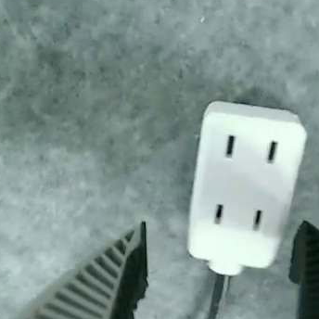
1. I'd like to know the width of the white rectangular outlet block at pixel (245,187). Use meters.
Around 0.029 meters.
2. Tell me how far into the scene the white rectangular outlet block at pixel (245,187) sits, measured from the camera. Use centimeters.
Around 12.0 centimeters.
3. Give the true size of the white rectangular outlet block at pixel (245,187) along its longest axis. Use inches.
Around 2.1 inches.
